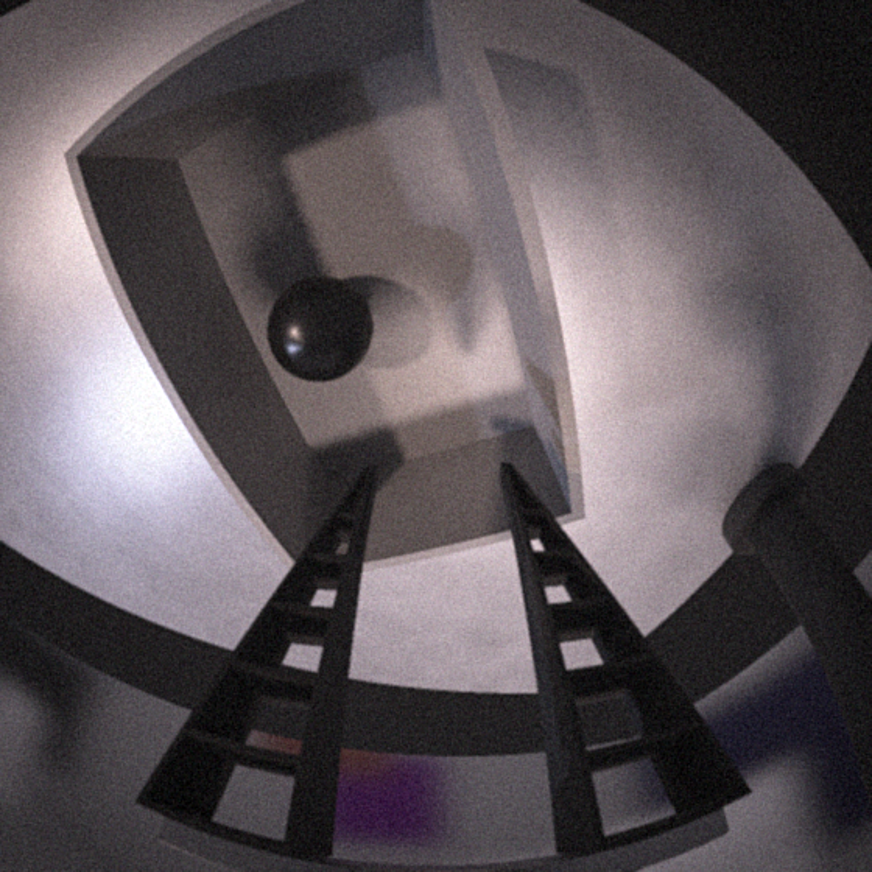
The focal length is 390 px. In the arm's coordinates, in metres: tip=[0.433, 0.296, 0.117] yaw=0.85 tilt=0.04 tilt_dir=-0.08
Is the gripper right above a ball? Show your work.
Ball: pixel (319, 329)
Where the gripper would land: (434, 392)
Offset right in the picture ≈ -0.040 m
Offset up in the picture ≈ 0.046 m
Picture right, in the arm's axes = (cos(yaw), sin(yaw)) = (cos(0.85), sin(0.85)) = (0.660, 0.751)
Picture up, in the arm's axes = (-sin(yaw), cos(yaw)) = (-0.751, 0.660)
Move = offset right × picture right + offset up × picture up = -0.040 × (0.660, 0.751) + 0.046 × (-0.751, 0.660) = (-0.061, 0.000) m
New position = tip + move = (0.433, 0.296) + (-0.061, 0.000) = (0.372, 0.296) m
Length of the move = √((-0.061)² + 0.000²) = 0.061 m
Lined up (within 0.02 m)? 0.061 ≥ 0.02, so no
